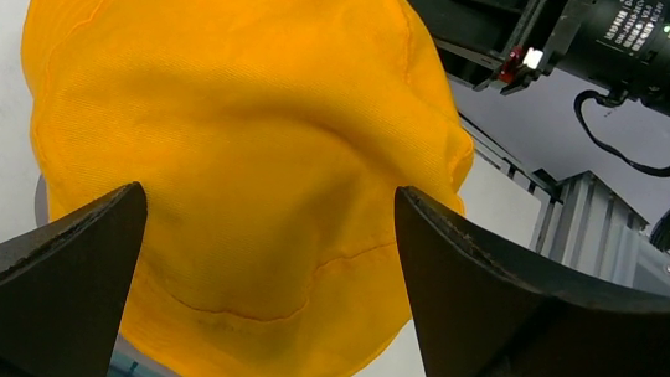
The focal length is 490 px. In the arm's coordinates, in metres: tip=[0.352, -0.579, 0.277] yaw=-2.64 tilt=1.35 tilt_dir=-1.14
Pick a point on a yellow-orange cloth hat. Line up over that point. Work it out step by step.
Yellow-orange cloth hat: at (258, 81)
Where the gripper would land: (260, 204)
Gap right in the picture ~ -0.009 m
Gap up in the picture ~ 0.031 m
Picture right, in the arm's axes = (cos(yaw), sin(yaw)) = (cos(-2.64), sin(-2.64)) = (-0.877, -0.481)
Picture up, in the arm's axes = (-sin(yaw), cos(yaw)) = (0.481, -0.877)
Move = gap right * picture right + gap up * picture up = -0.009 * (-0.877, -0.481) + 0.031 * (0.481, -0.877) = (0.023, -0.023) m
New position = tip + move = (0.352, -0.579) + (0.023, -0.023) = (0.375, -0.602) m
Distance to move = sqrt(0.023**2 + (-0.023)**2) = 0.033 m
Already lined up (within 0.02 m)? 0.033 >= 0.02, so no
